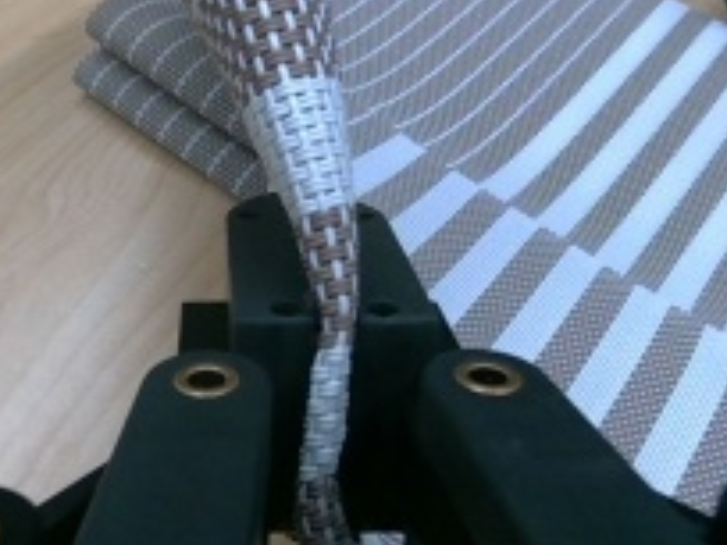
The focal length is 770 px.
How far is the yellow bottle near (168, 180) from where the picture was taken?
no yellow bottle in view
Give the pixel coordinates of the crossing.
not visible
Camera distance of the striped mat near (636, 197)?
309 mm
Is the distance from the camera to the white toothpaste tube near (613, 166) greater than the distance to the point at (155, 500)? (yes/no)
no white toothpaste tube in this image
